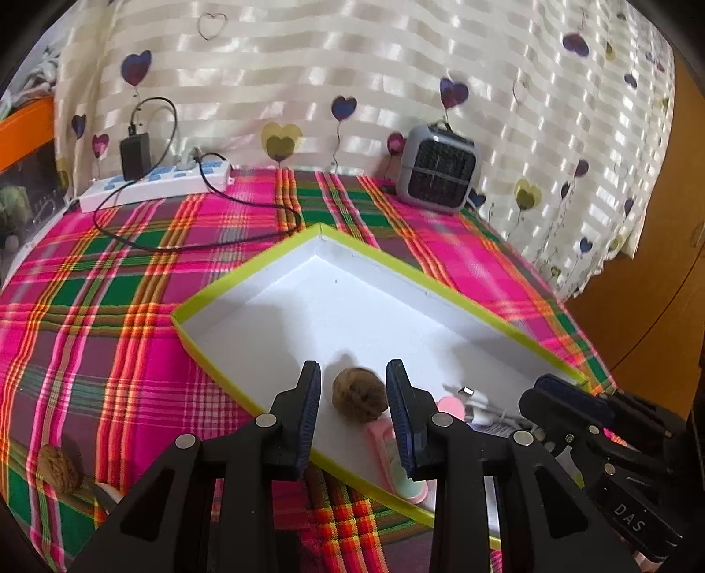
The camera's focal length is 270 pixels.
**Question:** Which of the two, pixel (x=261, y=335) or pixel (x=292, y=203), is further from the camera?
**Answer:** The more distant is pixel (x=292, y=203).

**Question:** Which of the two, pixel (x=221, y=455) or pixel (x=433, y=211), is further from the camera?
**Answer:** The more distant is pixel (x=433, y=211).

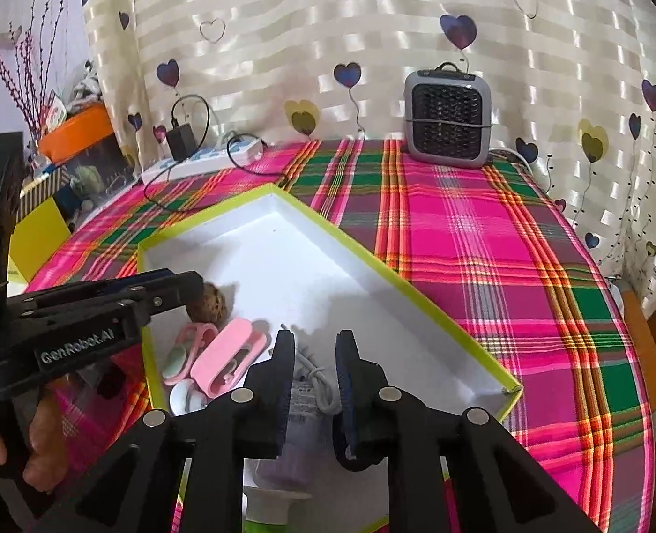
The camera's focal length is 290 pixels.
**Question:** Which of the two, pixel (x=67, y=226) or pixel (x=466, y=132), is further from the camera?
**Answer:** The more distant is pixel (x=67, y=226).

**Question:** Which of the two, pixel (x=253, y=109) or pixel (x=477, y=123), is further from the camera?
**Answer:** The more distant is pixel (x=253, y=109).

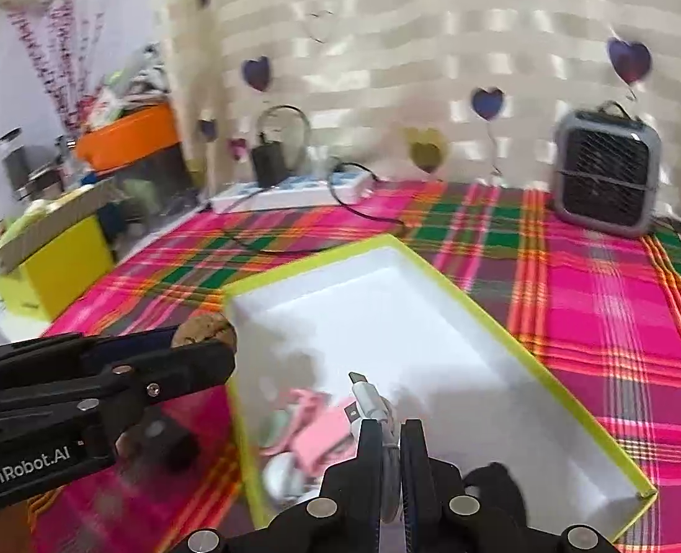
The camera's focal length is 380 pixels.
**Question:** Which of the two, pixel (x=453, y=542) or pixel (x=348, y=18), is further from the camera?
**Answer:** The more distant is pixel (x=348, y=18).

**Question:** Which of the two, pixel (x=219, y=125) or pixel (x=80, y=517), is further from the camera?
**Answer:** The more distant is pixel (x=219, y=125).

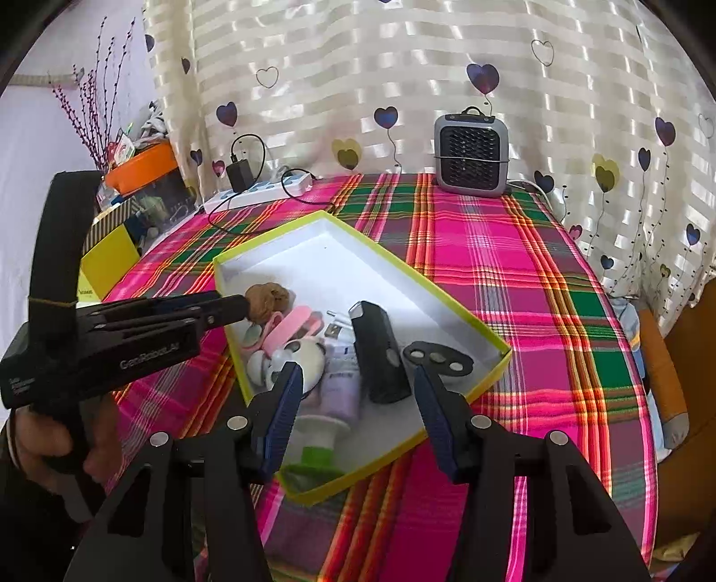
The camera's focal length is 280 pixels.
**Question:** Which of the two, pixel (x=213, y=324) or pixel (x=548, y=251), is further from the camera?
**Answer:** The more distant is pixel (x=548, y=251).

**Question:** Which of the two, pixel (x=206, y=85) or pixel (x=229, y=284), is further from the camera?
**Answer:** The more distant is pixel (x=206, y=85).

